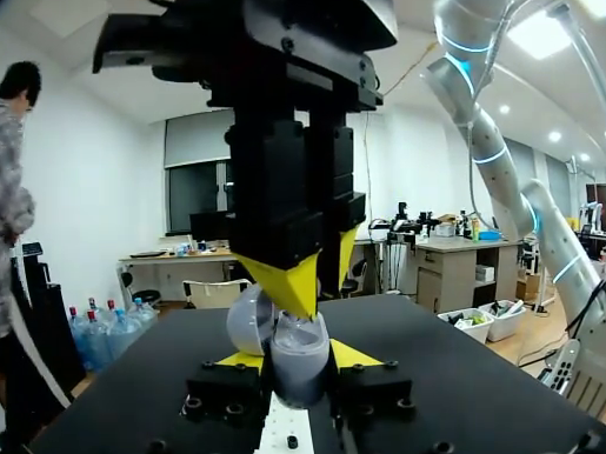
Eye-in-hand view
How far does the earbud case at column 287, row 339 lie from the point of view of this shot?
Approx. 8.9 cm
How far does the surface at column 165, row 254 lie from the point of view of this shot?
Approx. 230.2 cm
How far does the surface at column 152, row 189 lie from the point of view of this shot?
Approx. 283.7 cm
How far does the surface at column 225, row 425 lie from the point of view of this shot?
Approx. 5.4 cm
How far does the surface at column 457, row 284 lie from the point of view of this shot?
Approx. 158.2 cm
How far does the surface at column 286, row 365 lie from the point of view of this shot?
Approx. 8.4 cm
